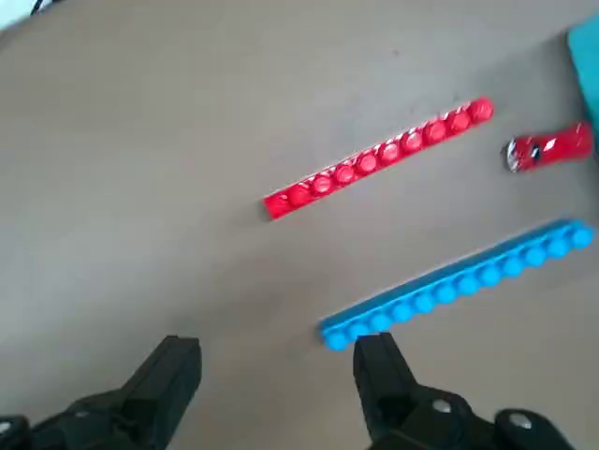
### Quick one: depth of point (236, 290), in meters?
Around 0.528 metres

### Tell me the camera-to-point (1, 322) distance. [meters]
Around 0.536 metres

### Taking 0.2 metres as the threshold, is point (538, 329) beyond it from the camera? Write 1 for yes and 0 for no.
1

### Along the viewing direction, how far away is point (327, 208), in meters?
Around 0.509 metres

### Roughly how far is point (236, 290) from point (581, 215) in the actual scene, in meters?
Around 0.505 metres

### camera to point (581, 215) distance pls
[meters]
Around 0.510 metres

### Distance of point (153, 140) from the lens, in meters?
Around 0.495 metres

